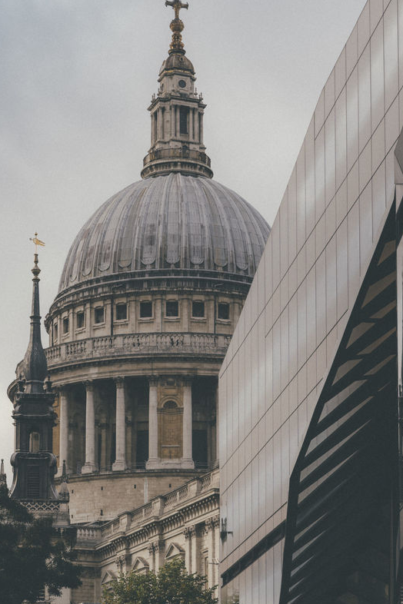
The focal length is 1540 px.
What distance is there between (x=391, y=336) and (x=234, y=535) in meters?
24.7

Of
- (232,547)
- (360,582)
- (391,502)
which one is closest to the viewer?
(391,502)

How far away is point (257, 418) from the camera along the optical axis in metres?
59.1

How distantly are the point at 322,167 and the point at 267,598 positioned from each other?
60.6ft

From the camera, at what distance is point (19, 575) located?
2952 inches

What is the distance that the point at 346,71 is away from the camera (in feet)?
138

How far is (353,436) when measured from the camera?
151 ft

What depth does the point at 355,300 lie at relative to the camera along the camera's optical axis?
40167 mm

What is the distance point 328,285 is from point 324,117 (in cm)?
506

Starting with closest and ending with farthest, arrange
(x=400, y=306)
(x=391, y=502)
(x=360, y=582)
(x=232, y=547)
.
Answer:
(x=400, y=306) < (x=391, y=502) < (x=360, y=582) < (x=232, y=547)

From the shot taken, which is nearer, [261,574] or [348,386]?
[348,386]

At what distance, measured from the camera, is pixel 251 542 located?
199 feet

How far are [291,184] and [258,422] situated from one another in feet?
37.0

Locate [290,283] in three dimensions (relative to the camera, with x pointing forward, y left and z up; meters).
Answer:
(51.42, -2.97, 0.63)

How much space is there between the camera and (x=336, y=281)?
43.2 metres

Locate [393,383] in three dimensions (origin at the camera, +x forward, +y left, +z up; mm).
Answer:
(43169, -5384, -2276)

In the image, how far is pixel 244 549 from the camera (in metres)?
62.2

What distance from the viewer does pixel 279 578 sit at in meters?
54.0

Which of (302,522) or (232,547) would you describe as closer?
(302,522)

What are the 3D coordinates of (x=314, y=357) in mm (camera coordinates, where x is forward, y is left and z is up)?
(46734, -3446, -1693)

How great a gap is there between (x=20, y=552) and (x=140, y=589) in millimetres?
6828

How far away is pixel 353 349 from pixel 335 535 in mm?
10861
